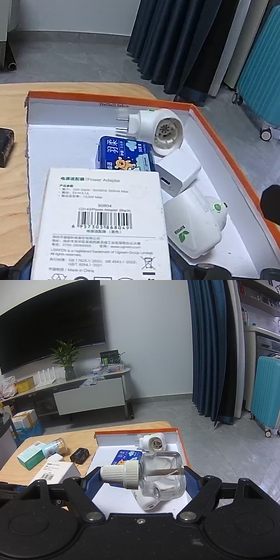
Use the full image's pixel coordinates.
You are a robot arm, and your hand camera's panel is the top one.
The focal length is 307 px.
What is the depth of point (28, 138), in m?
0.37
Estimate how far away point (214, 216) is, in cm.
26.9
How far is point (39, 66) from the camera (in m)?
1.38
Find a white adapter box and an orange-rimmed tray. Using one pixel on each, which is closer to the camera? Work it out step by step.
White adapter box: pixel (103, 230), depth: about 13.4 cm
Orange-rimmed tray: pixel (235, 165), depth: about 33.7 cm
Compare the depths: 13.4 < 33.7
Closer to the camera: white adapter box
